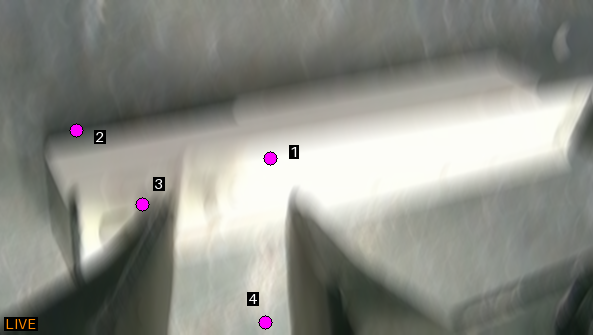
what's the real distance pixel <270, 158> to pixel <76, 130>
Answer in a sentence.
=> The distance separating pixel <270, 158> and pixel <76, 130> is roughly 4.9 centimeters.
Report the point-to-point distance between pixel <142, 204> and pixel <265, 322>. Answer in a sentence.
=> Measured in 3D, the distance from pixel <142, 204> to pixel <265, 322> is 11.3 centimeters.
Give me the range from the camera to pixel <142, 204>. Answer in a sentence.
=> Looking through the camera, pixel <142, 204> is about 14.5 centimeters away.
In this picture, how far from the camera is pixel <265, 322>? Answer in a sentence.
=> The distance between the lens and pixel <265, 322> is 24.3 centimeters.
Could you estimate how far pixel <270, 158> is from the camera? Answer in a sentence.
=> The z-distance from the camera to pixel <270, 158> is 15.8 centimeters.
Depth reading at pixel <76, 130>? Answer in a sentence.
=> The distance from the camera to pixel <76, 130> is 15.1 centimeters.
